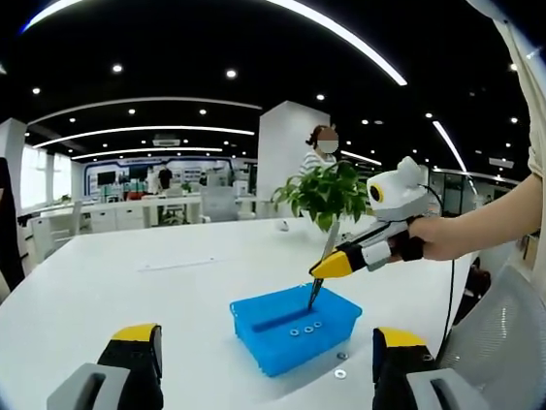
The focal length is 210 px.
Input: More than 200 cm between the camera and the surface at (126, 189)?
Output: yes
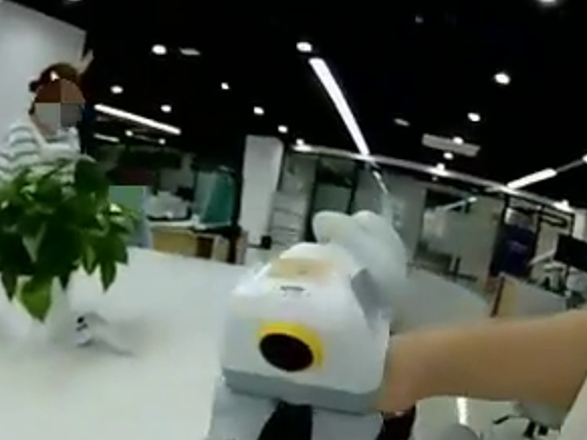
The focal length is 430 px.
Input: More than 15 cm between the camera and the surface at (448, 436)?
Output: yes
